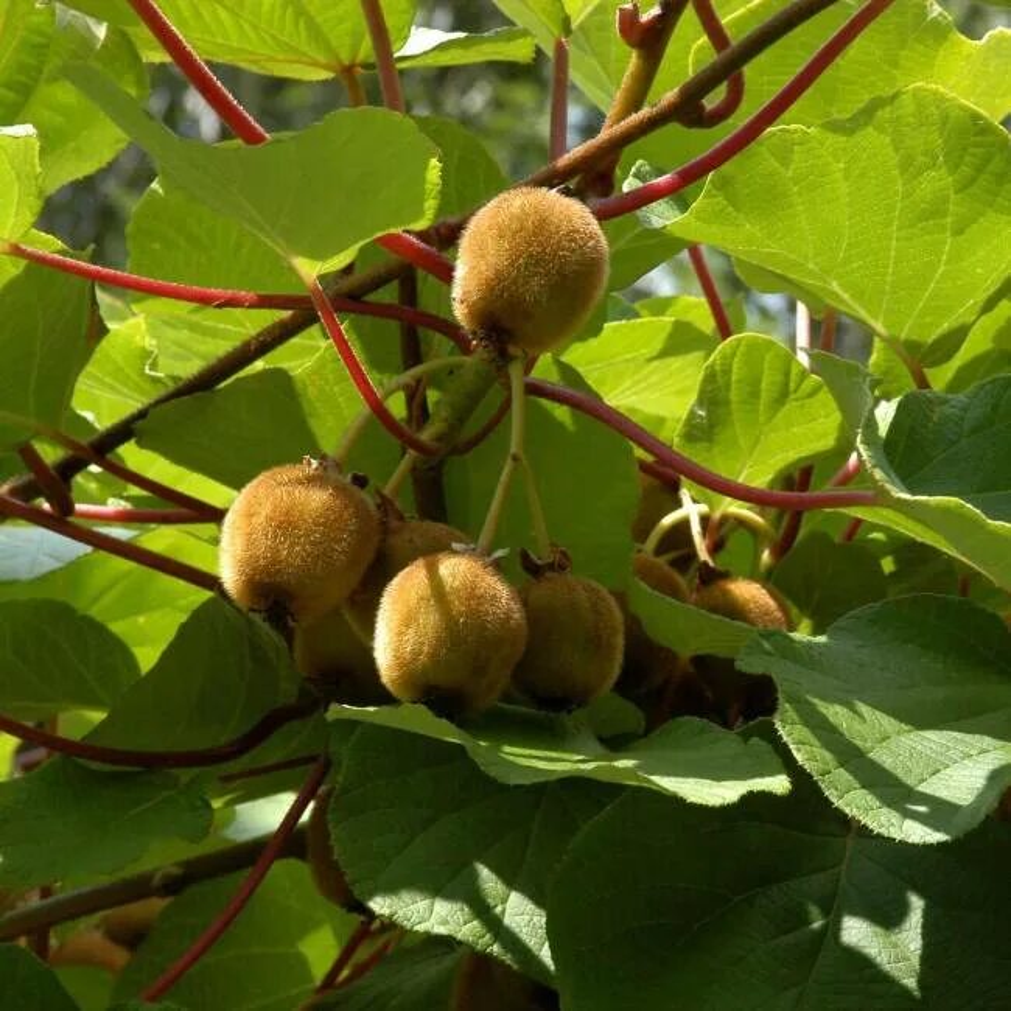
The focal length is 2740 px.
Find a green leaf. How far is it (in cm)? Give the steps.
Position in the image: (587, 758)
Opposite edges: (328, 714), (786, 780)
Size in pixels = √((786 - 328)² + (780 - 714)²) = 463 px
True size ≈ 12.5 cm
Depth = focal length × true size / size in pixels = 2740 × 12.5 / 463 = 74.0 cm
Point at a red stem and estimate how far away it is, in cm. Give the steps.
Position in the image: (694, 467)
Opposite edges: (526, 386), (878, 504)
Size in pixels = √((878 - 526)² + (504 - 386)²) = 371 px
True size ≈ 11.1 cm
Depth = focal length × true size / size in pixels = 2740 × 11.1 / 371 = 82.0 cm
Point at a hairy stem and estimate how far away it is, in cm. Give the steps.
Position in the image: (244, 887)
Opposite edges: (157, 999), (328, 759)
Size in pixels = √((328 - 157)² + (999 - 759)²) = 295 px
True size ≈ 9.4 cm
Depth = focal length × true size / size in pixels = 2740 × 9.4 / 295 = 87.3 cm
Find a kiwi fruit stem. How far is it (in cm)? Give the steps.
Position in the image: (510, 470)
Opposite edges: (517, 356), (538, 554)
Size in pixels = √((538 - 517)² + (554 - 356)²) = 199 px
True size ≈ 5.8 cm
Depth = focal length × true size / size in pixels = 2740 × 5.8 / 199 = 79.9 cm
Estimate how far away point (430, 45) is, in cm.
98.1
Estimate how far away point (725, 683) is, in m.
0.87
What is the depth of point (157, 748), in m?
0.90
